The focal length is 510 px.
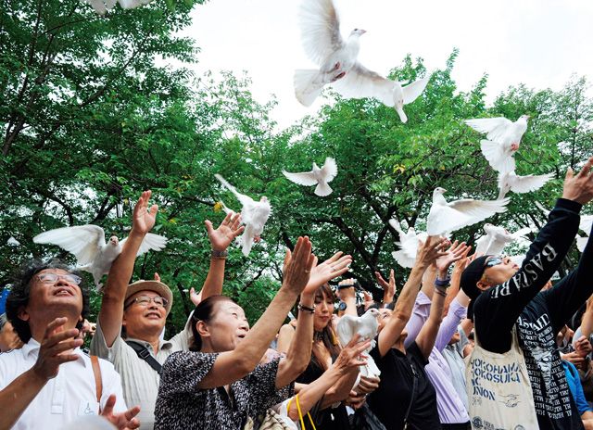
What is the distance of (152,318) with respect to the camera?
10.3 feet

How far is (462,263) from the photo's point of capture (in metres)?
4.07

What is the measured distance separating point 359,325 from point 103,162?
7710 millimetres

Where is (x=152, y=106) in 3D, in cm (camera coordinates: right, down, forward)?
(-260, -197, 924)

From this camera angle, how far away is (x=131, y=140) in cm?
887

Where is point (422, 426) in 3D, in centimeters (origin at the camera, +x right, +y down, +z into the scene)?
(79, 134, 323)

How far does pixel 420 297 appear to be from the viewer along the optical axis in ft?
12.2

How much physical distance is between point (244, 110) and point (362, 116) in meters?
2.99

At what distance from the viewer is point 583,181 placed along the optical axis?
238 centimetres

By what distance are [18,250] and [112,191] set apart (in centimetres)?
179

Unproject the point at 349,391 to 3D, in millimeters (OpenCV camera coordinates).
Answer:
(301, 999, 2895)

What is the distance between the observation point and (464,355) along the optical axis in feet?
17.3

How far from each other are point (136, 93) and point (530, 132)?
24.7 feet

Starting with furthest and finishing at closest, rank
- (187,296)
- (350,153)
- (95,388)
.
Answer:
1. (350,153)
2. (187,296)
3. (95,388)

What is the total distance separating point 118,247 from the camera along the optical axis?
2.95 meters

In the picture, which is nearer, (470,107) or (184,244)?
(184,244)

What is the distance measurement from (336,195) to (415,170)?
14.5 feet

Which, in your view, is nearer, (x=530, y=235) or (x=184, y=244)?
(x=184, y=244)

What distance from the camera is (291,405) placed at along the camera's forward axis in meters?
2.72

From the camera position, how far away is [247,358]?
195 cm

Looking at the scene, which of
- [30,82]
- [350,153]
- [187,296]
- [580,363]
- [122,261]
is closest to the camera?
[122,261]

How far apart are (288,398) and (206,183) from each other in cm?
652
